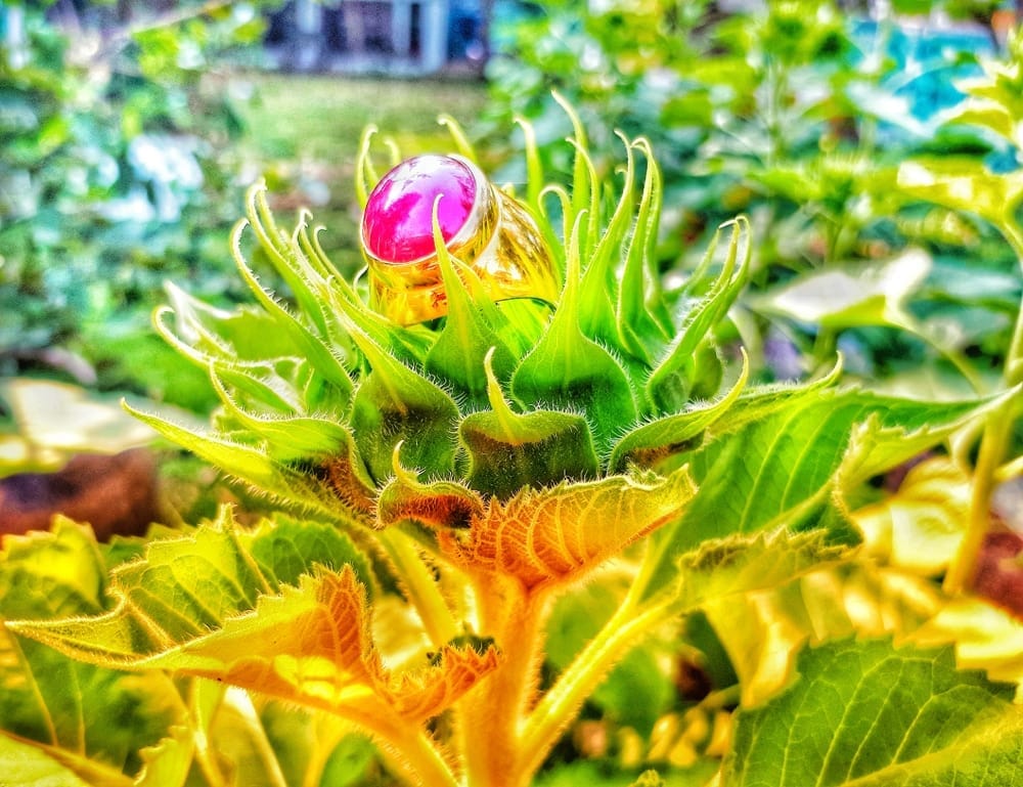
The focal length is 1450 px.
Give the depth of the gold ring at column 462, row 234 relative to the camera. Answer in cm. Roughly 18.5 cm from the viewpoint.
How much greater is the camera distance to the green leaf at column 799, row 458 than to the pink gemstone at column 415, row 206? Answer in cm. Something like 4.4 cm.
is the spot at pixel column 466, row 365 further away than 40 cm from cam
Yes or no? no
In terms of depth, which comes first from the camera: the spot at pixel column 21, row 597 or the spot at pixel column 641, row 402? The spot at pixel column 641, row 402 is closer.
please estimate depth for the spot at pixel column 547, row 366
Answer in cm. Close to 18.3 cm.
